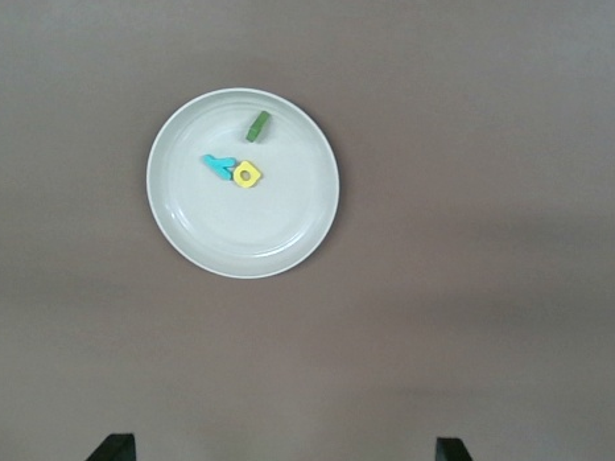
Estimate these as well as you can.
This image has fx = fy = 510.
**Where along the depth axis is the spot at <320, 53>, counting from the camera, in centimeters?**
About 51.9 centimeters from the camera.

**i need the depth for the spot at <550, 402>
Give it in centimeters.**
About 61.5 centimeters.

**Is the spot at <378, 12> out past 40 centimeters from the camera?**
Yes.

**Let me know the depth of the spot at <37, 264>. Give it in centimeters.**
Roughly 59.3 centimeters from the viewpoint.

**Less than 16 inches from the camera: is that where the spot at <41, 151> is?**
No.

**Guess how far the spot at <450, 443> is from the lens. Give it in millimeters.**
135 millimeters.

